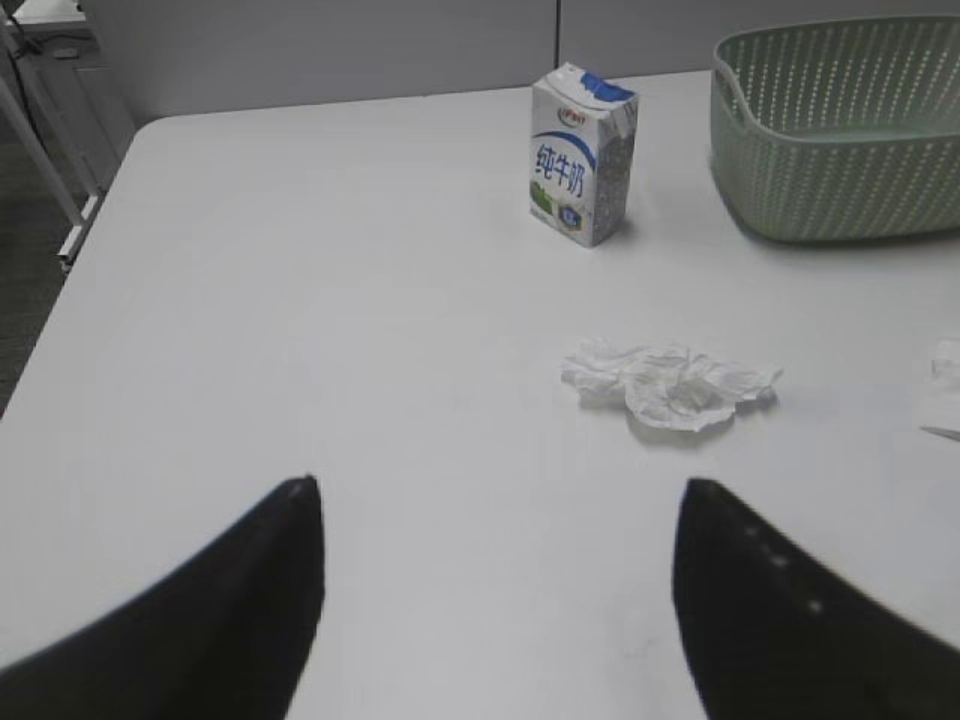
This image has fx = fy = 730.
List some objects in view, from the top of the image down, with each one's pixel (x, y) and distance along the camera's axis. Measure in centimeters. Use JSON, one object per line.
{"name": "green plastic basket", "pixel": [848, 129], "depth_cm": 60.5}
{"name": "milk carton", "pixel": [581, 152], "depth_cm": 48.7}
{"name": "crumpled white tissue", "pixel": [675, 387], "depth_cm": 42.2}

